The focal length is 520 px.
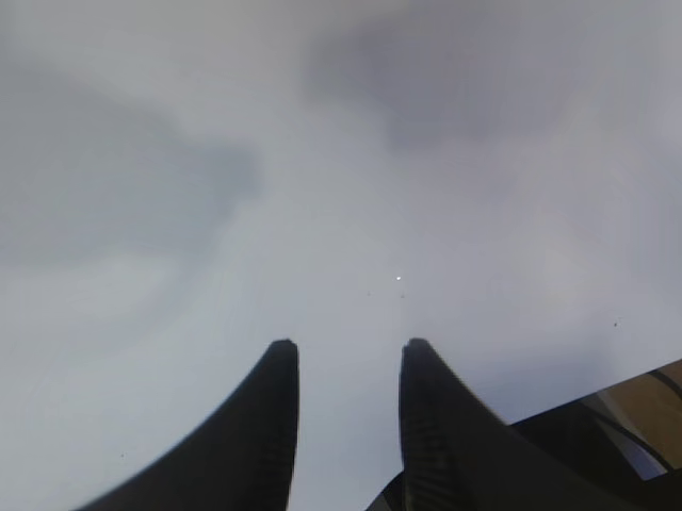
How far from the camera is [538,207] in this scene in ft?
0.832

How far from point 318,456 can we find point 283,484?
165 millimetres

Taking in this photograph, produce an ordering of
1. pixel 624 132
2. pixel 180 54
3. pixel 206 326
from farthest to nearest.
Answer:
1. pixel 624 132
2. pixel 206 326
3. pixel 180 54

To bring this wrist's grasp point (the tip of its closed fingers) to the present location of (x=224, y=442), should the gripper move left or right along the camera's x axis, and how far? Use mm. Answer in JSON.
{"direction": "left", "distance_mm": 19}

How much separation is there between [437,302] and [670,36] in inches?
6.65

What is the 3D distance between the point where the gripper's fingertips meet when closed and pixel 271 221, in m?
0.121

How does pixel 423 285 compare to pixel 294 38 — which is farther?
pixel 423 285

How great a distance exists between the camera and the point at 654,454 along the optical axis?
0.467 metres

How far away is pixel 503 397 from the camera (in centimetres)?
26.8

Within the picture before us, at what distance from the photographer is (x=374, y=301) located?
0.807 ft

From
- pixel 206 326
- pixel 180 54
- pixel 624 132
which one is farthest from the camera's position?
pixel 624 132

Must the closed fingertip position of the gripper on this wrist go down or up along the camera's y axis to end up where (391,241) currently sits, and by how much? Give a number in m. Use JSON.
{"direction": "up", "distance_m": 0.030}

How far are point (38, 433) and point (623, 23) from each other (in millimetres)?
320

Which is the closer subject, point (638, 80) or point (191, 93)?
point (191, 93)

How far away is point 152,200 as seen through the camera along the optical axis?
0.220 m

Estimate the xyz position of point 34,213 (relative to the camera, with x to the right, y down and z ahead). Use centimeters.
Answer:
(-12.3, -1.0, 21.2)

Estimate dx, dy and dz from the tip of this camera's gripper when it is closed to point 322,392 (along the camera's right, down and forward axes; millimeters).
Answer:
(-11, 42, 128)

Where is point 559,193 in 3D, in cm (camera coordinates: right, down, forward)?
(10.6, -2.2, 25.5)

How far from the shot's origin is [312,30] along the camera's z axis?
22.1cm

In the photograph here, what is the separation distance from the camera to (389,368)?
9.98 inches

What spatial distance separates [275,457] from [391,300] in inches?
6.40

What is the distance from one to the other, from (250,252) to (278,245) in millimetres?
13

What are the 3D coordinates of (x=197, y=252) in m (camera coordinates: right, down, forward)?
(-0.062, 0.006, 0.227)

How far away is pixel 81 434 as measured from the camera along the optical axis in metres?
0.231

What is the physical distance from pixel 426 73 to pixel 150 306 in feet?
0.517

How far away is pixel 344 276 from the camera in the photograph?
24.1 centimetres
